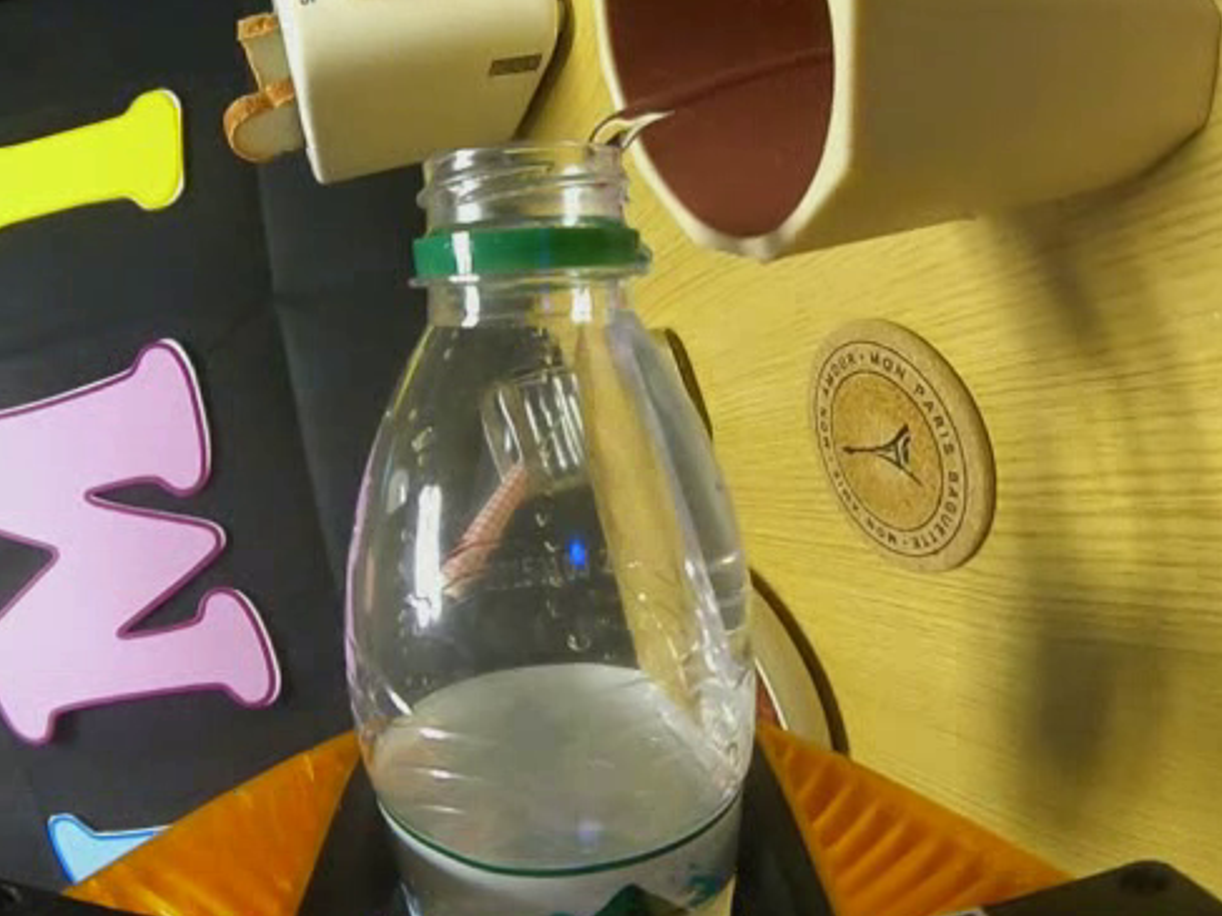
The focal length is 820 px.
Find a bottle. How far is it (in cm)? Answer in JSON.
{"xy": [548, 553], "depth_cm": 9.8}
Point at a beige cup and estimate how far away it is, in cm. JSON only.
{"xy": [917, 38], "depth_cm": 9.1}
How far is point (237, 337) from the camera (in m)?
0.648
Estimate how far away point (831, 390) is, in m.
0.300
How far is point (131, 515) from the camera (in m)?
0.598
